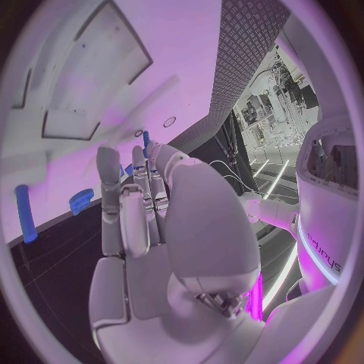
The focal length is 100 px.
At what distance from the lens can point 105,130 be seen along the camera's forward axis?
0.08 meters

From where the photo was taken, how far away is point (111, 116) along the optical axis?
0.07m

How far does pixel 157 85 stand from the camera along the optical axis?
0.08 metres

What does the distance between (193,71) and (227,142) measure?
66.6cm

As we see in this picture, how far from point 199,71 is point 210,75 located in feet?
0.08

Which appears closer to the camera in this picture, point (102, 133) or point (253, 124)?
point (102, 133)

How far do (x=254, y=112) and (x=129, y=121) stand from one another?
148.36 inches

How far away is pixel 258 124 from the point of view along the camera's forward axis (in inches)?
89.14

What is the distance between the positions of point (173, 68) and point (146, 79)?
2.8 centimetres

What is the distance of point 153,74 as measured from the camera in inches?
2.52

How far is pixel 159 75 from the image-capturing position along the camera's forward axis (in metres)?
0.07

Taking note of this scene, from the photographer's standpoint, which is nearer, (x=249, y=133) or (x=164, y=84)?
(x=164, y=84)

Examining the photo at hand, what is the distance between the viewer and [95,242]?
1.889ft

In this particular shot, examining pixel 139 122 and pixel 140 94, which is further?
pixel 139 122

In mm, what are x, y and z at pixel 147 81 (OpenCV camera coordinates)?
(-26, -66, 66)

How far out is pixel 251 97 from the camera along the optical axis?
7.408 feet

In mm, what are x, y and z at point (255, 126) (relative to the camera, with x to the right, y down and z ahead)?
(2271, -1288, 2340)

